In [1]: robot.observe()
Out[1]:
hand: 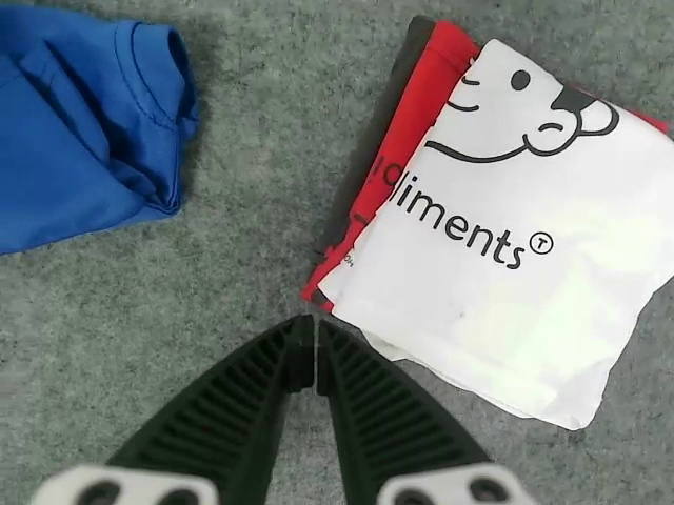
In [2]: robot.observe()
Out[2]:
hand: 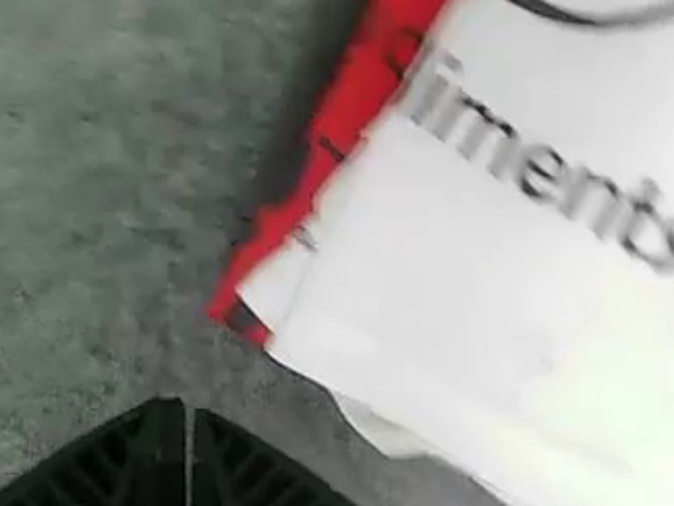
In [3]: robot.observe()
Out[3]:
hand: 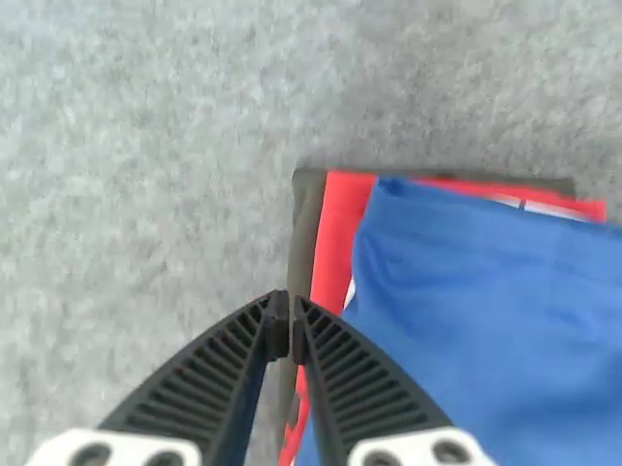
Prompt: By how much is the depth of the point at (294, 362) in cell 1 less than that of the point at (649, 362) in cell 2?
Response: 10.8 centimetres.

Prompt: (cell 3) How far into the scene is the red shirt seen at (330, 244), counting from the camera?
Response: 21.6 centimetres.

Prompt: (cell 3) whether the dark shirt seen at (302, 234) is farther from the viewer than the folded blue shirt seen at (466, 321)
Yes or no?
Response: Yes.

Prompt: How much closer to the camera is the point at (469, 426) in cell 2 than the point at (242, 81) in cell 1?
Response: 4.2 centimetres.

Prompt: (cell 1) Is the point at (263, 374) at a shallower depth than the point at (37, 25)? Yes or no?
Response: Yes.

